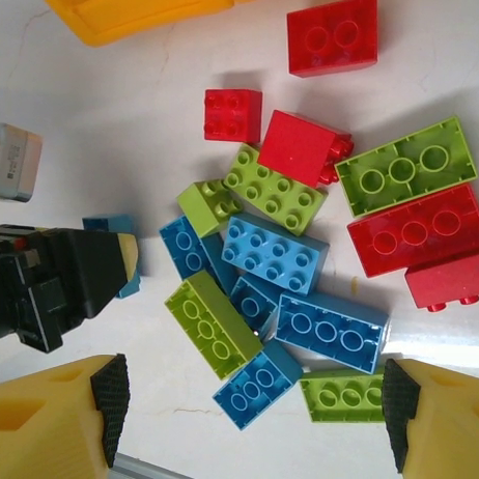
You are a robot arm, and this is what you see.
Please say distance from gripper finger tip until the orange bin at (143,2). ~0.236 m.
